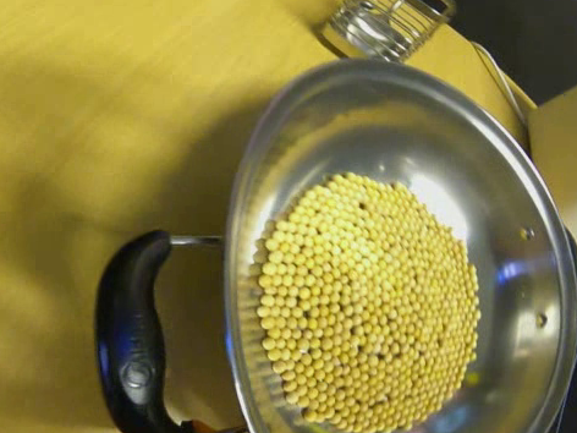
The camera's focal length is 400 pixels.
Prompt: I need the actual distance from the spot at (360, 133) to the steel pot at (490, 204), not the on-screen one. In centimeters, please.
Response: 12.5 centimeters.

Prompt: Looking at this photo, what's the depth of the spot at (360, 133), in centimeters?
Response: 25.2 centimeters.

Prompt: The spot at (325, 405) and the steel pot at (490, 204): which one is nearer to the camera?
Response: The spot at (325, 405).

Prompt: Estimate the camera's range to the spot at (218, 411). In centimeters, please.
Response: 16.2 centimeters.

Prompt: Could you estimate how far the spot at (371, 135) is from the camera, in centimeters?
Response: 25.6 centimeters.

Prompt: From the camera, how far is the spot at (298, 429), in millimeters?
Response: 172 millimeters.

